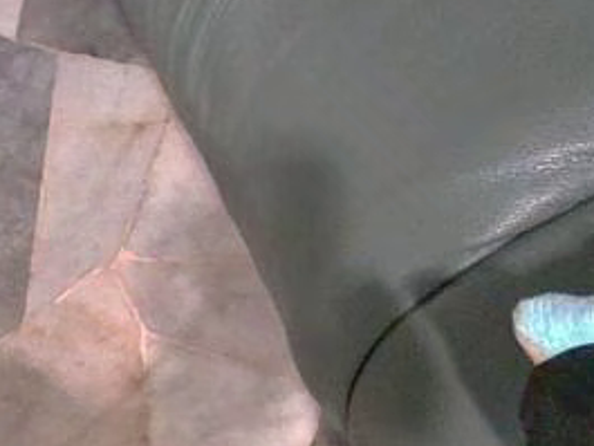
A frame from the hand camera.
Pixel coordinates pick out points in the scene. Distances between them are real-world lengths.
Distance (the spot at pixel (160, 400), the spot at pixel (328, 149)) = 0.482m
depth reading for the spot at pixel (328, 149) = 0.314m
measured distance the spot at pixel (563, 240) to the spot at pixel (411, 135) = 0.058m
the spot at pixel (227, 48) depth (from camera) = 0.357m
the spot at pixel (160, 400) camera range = 0.746m
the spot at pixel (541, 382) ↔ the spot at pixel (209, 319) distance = 0.682m
